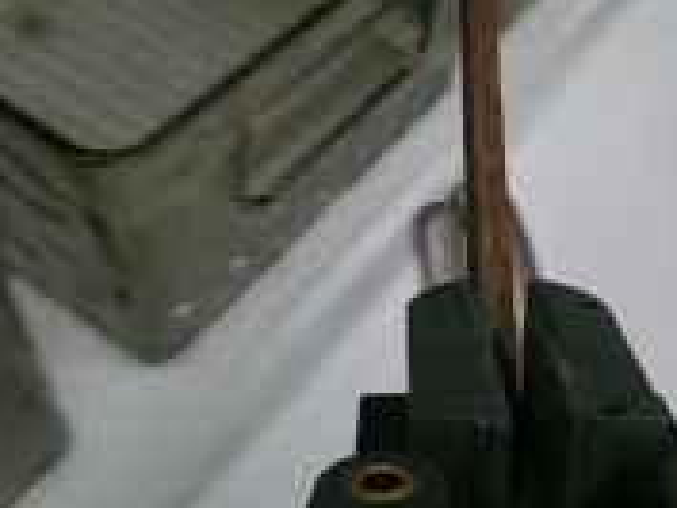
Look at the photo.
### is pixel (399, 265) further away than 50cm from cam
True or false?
False.

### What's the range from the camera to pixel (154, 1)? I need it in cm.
31.2cm.

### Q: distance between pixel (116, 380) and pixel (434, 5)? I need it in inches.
5.3in.

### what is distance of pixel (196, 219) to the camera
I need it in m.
0.194m.

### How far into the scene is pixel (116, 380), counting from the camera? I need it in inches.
8.7in.

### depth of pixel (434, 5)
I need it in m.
0.239m.

